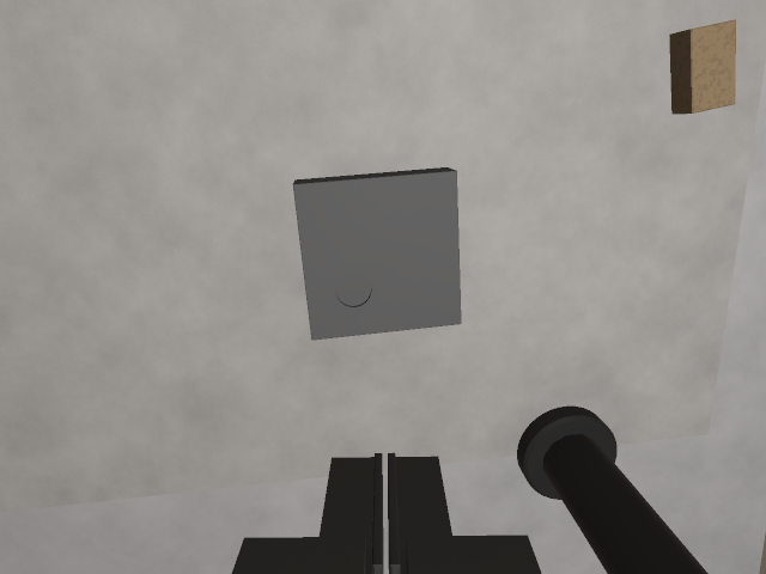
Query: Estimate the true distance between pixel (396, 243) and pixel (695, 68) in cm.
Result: Roughly 25.4 cm.
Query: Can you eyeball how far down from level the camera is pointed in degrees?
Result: Roughly 72°.
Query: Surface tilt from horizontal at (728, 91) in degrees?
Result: Roughly 0°.
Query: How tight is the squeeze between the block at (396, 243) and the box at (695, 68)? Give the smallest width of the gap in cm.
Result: Roughly 18.5 cm.
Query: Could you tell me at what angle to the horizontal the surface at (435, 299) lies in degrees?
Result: Roughly 0°.
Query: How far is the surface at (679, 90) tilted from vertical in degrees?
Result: Roughly 0°.
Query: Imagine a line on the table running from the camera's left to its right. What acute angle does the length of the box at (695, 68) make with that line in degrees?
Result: Roughly 78°.
